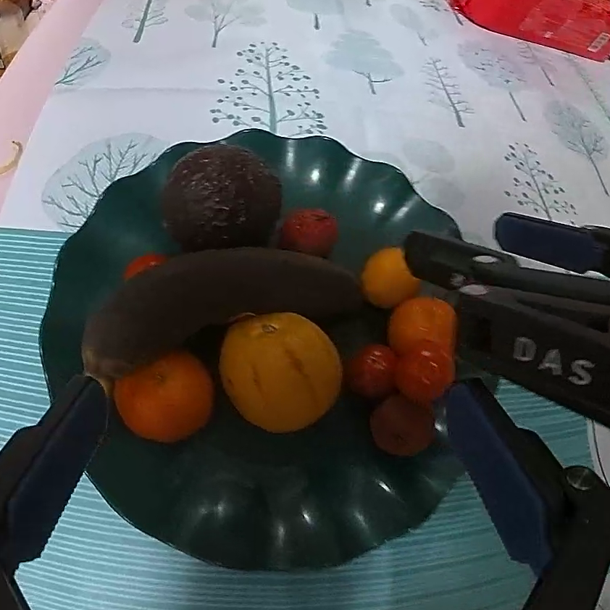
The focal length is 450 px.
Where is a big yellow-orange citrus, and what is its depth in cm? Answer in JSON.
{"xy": [280, 373], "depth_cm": 16.8}
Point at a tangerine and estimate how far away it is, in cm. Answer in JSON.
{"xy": [164, 395], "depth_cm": 17.5}
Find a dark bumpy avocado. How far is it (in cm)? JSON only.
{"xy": [222, 199], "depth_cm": 20.4}
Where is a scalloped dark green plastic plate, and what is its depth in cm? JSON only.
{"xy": [347, 524], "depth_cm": 17.4}
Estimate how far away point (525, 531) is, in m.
0.065
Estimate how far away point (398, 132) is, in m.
0.316
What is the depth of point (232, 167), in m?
0.211
